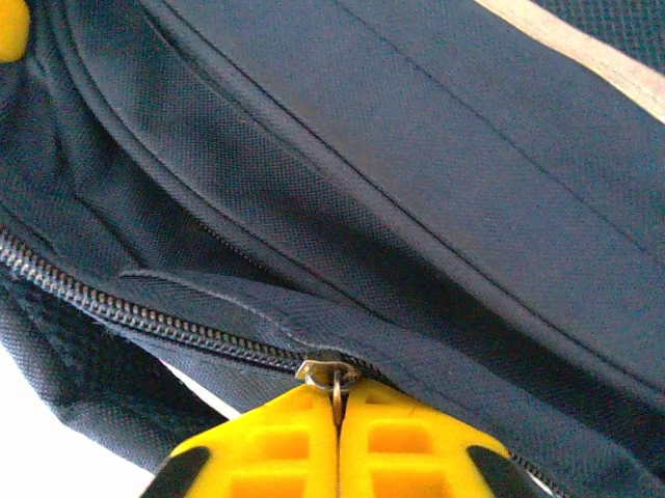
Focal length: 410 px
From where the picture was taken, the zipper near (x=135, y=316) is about 9 cm away.
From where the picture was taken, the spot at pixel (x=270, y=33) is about 11 cm away.
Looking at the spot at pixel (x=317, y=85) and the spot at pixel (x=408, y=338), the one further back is the spot at pixel (x=317, y=85).
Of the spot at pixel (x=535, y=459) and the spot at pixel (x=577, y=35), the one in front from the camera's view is the spot at pixel (x=535, y=459).
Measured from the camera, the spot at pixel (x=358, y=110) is 10 cm away.
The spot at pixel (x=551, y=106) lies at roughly 10 cm from the camera.
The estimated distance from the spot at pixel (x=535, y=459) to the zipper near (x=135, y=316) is 9 cm.
